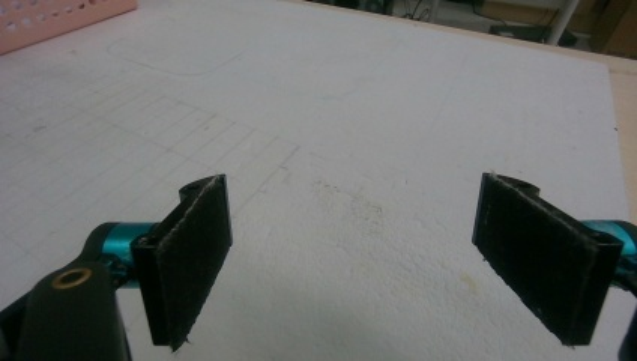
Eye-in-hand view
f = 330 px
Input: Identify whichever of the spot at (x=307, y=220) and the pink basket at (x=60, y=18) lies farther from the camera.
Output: the pink basket at (x=60, y=18)
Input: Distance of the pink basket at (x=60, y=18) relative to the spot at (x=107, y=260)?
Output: 434 mm
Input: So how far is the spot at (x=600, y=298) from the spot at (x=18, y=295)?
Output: 209 mm
